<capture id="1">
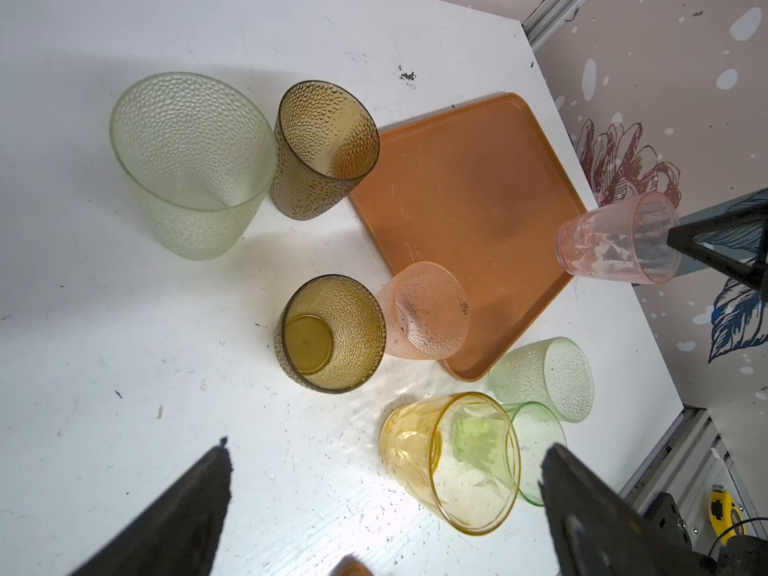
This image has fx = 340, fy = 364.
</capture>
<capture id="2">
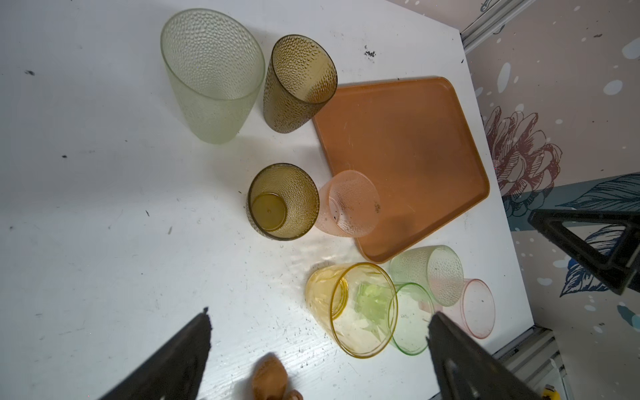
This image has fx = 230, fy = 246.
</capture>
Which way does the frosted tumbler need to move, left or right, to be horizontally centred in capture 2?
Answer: Right.
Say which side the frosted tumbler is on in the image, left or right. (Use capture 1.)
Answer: Right.
